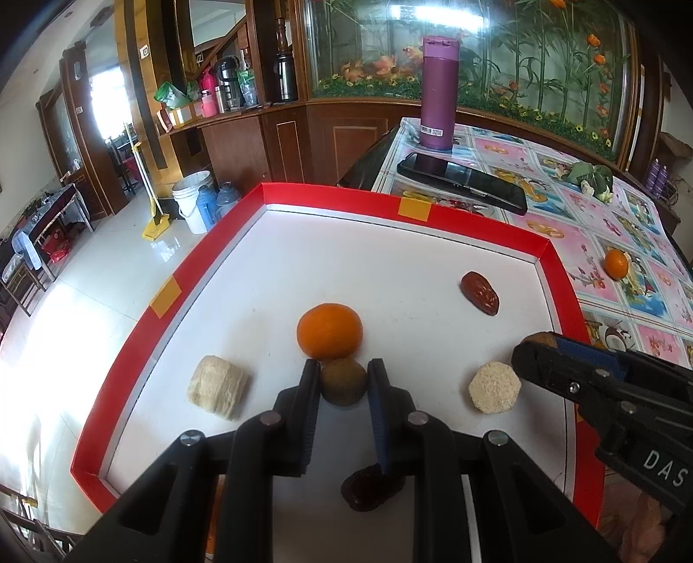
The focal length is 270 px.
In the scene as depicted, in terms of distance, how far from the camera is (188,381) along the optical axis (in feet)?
0.41

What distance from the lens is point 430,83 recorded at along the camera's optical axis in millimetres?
313

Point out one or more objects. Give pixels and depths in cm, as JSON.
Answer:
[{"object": "brown round fruit", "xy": [343, 381], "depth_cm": 10.7}, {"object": "purple flask", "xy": [437, 93], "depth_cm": 32.1}, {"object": "dark date", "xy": [368, 487], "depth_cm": 8.3}, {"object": "black phone", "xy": [461, 182], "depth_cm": 27.5}, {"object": "red-rimmed white tray", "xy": [476, 225], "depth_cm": 19.0}, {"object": "sesame ball", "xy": [495, 387], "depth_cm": 10.5}]

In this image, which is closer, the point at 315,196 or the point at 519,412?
the point at 519,412

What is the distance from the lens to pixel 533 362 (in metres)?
0.10

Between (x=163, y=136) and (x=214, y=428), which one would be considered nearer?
(x=214, y=428)

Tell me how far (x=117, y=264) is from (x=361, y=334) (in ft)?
7.50

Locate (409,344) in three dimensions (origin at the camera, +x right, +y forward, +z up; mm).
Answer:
(37, 142, -25)

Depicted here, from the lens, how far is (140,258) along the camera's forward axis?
1.53 metres

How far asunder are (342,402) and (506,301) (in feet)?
0.44

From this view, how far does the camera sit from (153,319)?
0.420 ft

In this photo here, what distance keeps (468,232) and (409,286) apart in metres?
0.08

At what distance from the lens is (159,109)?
107.6cm

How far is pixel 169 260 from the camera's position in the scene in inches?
57.93

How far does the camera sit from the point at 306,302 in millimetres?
161

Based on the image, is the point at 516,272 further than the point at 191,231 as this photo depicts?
No

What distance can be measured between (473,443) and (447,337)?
0.270 ft

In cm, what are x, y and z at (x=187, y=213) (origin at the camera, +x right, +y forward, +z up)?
(-102.5, 148.7, 56.3)
